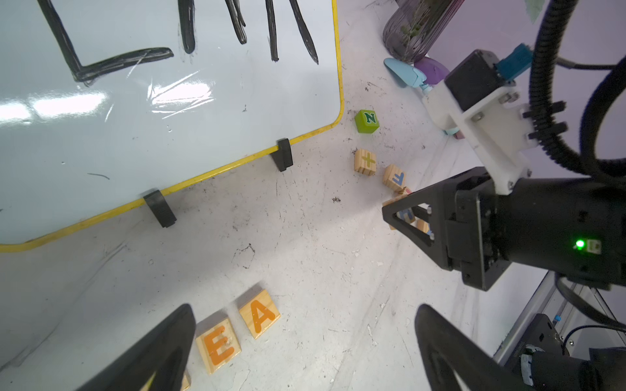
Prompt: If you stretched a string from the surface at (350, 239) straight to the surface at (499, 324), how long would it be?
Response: Around 11.1 inches.

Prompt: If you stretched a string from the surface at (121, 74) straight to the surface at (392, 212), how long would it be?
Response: Around 10.1 inches.

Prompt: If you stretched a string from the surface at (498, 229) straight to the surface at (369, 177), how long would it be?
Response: Around 7.7 inches.

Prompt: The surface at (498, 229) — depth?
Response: Around 6.0 inches.

